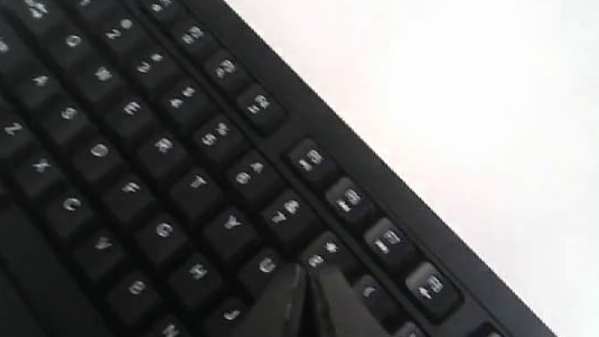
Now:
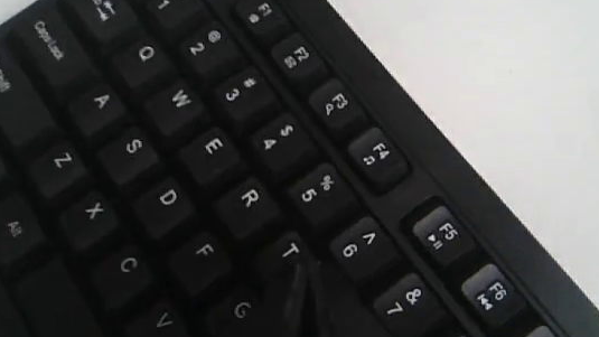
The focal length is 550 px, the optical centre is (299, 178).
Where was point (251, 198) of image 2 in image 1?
[163, 143]
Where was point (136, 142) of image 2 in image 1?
[69, 110]
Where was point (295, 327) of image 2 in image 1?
on the gripper
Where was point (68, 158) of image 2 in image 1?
[18, 127]
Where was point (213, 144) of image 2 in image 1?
[131, 106]
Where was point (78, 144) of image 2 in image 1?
[26, 116]
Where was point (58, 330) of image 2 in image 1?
[20, 256]
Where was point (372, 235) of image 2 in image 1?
[256, 161]
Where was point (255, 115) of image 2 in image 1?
[163, 81]
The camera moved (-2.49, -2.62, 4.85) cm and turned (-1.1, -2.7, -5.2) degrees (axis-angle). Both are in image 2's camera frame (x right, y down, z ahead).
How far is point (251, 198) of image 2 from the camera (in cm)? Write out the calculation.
In image 1: (163, 143)
Lens distortion: small
Without the rotation = (163, 143) rotated by (1.1, 2.7, 5.2) degrees = (194, 122)
Disparity in y = 122 - 198 = -76 px
Pixels from centre = 122 - 178 = -56 px
Depth = (focal length * move down - pixels from centre * move ahead) / disparity = (550 * (-2.62) - (-56) * 4.85) / (-76) = (-1441 - (-271.6)) / (-76) = -1169.4 / (-76) = 15.4 cm
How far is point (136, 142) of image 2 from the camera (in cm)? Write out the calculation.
In image 1: (69, 110)
Lens distortion: small
Without the rotation = (69, 110) rotated by (1.1, 2.7, 5.2) degrees = (106, 81)
Disparity in y = 81 - 142 = -61 px
Pixels from centre = 81 - 178 = -97 px
Depth = (focal length * move down - pixels from centre * move ahead) / disparity = (550 * (-2.62) - (-97) * 4.85) / (-61) = (-1441 - (-470.45)) / (-61) = -970.55 / (-61) = 15.9 cm
